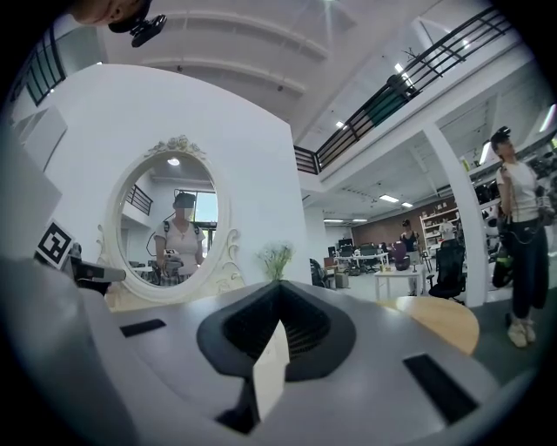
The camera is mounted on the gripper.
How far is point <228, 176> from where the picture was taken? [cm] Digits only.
56.5
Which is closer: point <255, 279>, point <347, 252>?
point <255, 279>
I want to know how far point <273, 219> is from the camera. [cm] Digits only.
63.2
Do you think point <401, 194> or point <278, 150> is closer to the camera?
point <278, 150>
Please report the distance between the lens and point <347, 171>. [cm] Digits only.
244.1
